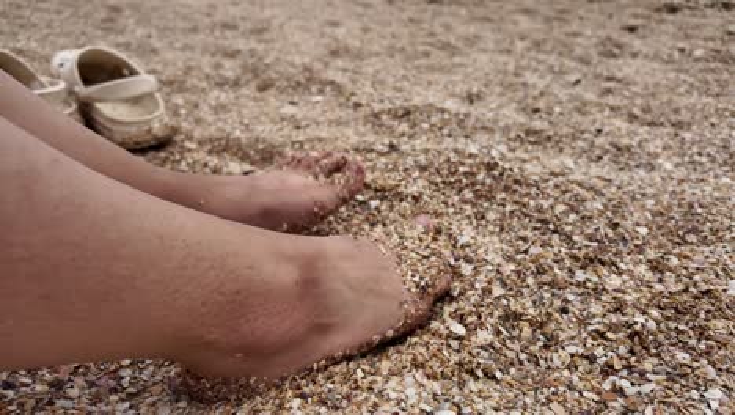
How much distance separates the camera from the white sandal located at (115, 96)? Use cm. 123.2 cm
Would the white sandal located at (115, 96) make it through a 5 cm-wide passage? no
